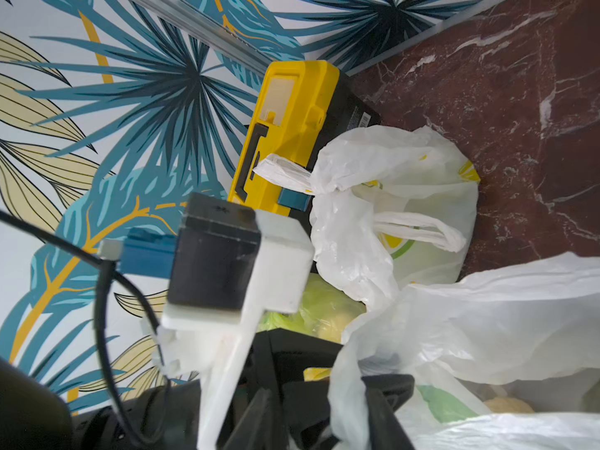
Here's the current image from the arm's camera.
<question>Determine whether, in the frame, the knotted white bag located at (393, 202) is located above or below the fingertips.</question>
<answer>above</answer>
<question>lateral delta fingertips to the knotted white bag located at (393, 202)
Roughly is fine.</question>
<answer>9 cm to the right</answer>
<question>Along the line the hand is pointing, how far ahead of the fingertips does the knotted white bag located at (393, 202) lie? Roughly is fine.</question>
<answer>25 cm</answer>
